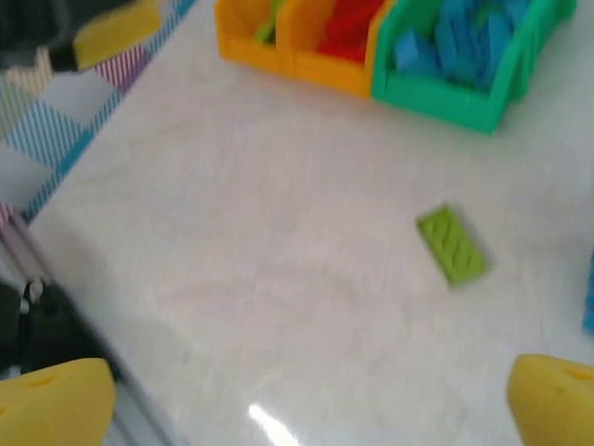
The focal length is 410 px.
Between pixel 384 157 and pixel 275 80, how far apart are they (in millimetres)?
199

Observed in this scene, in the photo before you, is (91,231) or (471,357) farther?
(91,231)

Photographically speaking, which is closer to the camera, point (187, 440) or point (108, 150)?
point (187, 440)

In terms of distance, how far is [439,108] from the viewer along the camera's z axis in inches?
13.93

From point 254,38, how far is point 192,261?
0.28 metres

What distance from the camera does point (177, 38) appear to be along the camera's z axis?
0.66 m

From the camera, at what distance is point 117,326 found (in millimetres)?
476

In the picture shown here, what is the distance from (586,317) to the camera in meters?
0.26

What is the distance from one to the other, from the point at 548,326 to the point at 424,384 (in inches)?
3.81

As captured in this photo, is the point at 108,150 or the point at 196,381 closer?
the point at 196,381

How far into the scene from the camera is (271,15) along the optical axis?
1.711 ft

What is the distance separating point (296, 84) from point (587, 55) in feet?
0.95

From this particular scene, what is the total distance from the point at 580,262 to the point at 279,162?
296mm

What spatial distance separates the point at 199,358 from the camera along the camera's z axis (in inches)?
16.05

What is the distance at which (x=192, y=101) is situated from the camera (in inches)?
22.72

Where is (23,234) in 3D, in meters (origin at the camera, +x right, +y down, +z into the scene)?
(-0.426, 0.018, 0.642)

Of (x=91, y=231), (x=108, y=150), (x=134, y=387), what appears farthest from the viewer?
(x=108, y=150)

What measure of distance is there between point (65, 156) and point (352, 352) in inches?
24.14

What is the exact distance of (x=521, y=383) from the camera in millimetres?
88

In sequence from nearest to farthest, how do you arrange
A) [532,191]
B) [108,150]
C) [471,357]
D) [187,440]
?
[471,357] → [532,191] → [187,440] → [108,150]

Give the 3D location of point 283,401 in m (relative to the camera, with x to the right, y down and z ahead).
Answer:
(-0.011, 0.153, 0.352)

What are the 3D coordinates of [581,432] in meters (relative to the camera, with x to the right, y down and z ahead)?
(0.049, 0.036, 0.070)

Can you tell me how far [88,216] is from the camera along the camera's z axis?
0.58 metres
